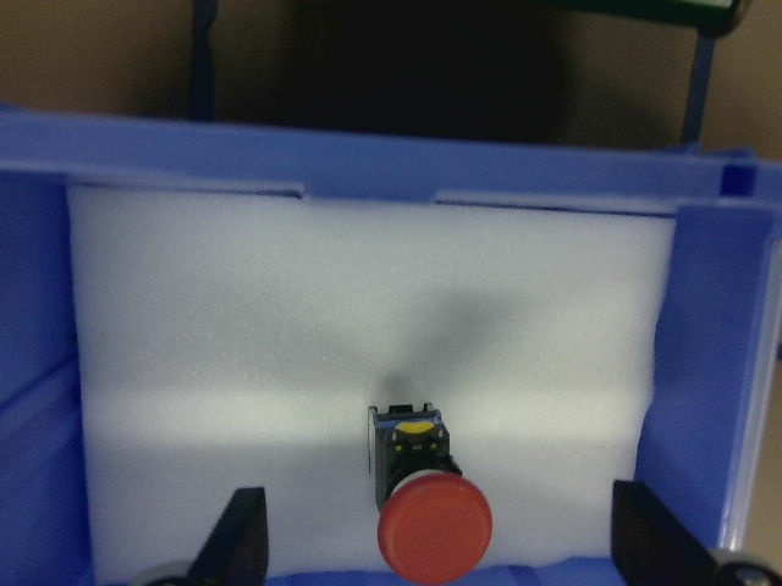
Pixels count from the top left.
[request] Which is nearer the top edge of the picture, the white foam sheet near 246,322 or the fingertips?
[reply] The white foam sheet near 246,322 is nearer the top of the picture than the fingertips.
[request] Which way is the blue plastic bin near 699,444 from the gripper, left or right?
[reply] Right!
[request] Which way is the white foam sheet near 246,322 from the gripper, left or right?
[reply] Left!
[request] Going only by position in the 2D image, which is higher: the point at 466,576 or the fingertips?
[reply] In the 2D image, the fingertips appear higher than the point at 466,576.
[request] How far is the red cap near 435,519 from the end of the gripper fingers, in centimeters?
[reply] 2.7 centimeters from the fingertips.
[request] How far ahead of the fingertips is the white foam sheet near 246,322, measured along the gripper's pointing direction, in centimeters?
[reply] Roughly 8.6 centimeters ahead of the tips.
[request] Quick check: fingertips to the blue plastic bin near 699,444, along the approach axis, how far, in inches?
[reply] The blue plastic bin near 699,444: 3.3 inches.
